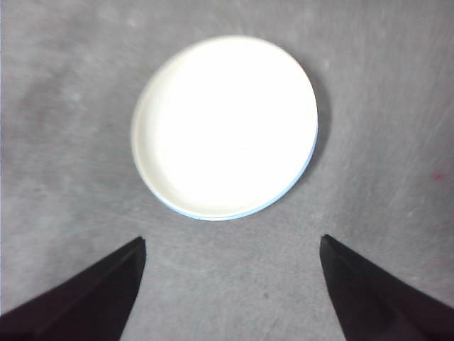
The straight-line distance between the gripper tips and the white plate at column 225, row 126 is 259 millimeters.
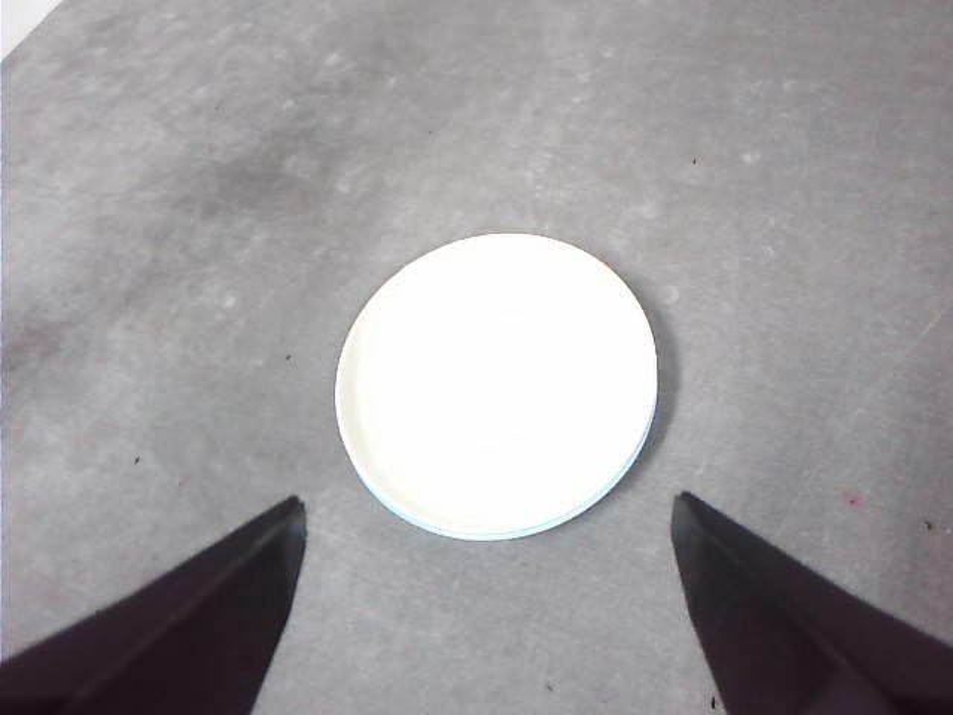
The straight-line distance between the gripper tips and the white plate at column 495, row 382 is 322 millimeters.
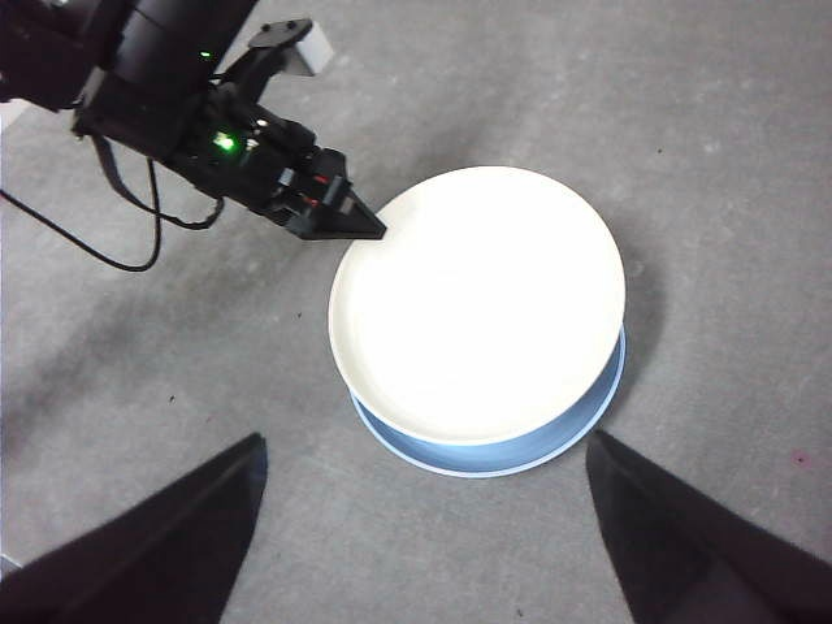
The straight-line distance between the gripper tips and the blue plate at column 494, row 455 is 276 millimeters.
